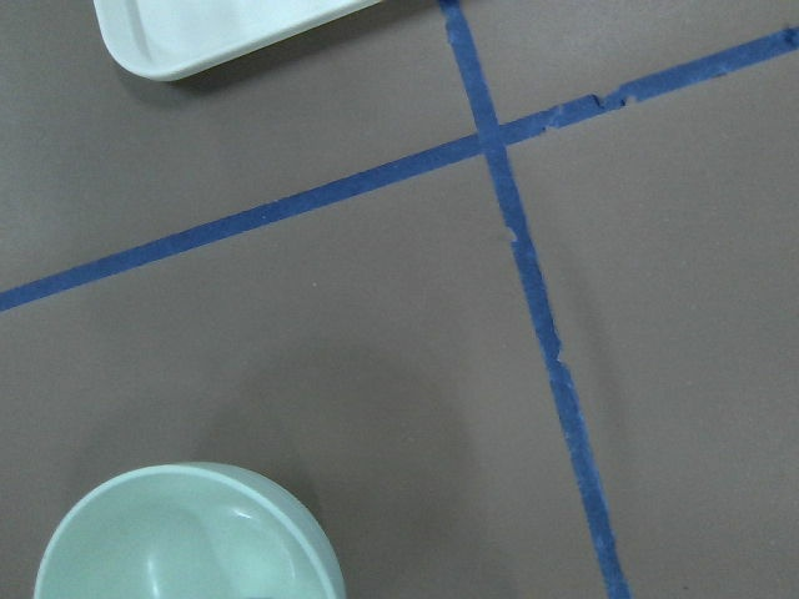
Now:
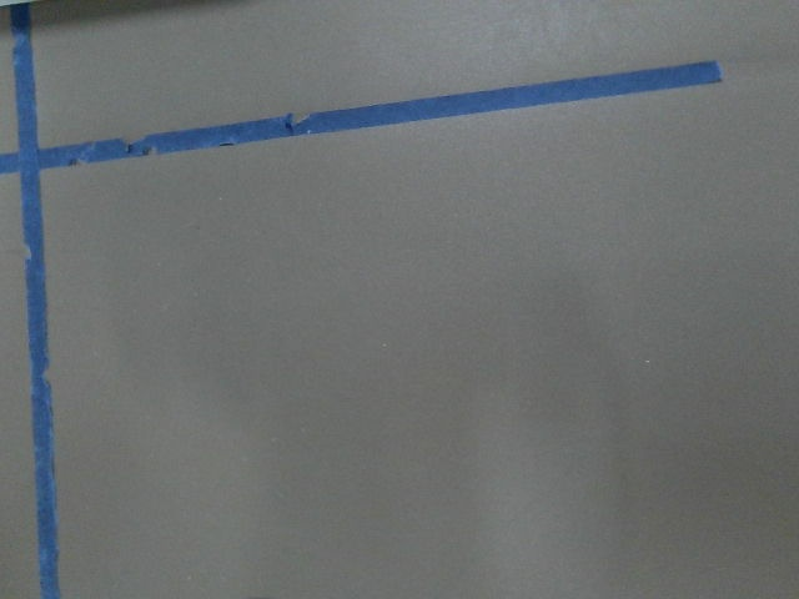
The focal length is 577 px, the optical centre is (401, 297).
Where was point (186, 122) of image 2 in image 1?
[665, 61]
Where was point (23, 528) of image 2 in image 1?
[569, 518]
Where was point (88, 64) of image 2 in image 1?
[535, 23]
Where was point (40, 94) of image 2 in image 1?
[488, 66]
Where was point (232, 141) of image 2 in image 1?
[725, 70]
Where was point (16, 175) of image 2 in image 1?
[480, 157]
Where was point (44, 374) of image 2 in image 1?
[559, 358]
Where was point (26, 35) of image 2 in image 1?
[458, 8]
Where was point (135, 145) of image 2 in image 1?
[610, 98]
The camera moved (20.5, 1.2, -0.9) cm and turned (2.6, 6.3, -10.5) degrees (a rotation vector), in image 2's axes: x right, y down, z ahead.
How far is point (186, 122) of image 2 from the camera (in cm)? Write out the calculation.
Match in image 1: (665, 61)
Lens distortion: small
With the camera's turn undone = (665, 61) rotated by (-2.6, -6.3, 10.5) degrees = (622, 144)
Shift in x = 622 - 186 = 436 px
Pixels from centre = 622 - 401 = 221 px
Depth = (focal length * move right - pixels from centre * move ahead) / shift = (577 * 20.5 - 221 * (-0.9)) / 436 = (11828.5 - (-198.9)) / 436 = 12027.4 / 436 = 27.6 cm
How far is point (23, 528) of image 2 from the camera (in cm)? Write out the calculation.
Match in image 1: (569, 518)
Lens distortion: small
With the camera's turn undone = (569, 518) rotated by (-2.6, -6.3, 10.5) degrees = (460, 565)
Shift in x = 460 - 23 = 437 px
Pixels from centre = 460 - 401 = 59 px
Depth = (focal length * move right - pixels from centre * move ahead) / shift = (577 * 20.5 - 59 * (-0.9)) / 437 = (11828.5 - (-53.1)) / 437 = 11881.6 / 437 = 27.2 cm
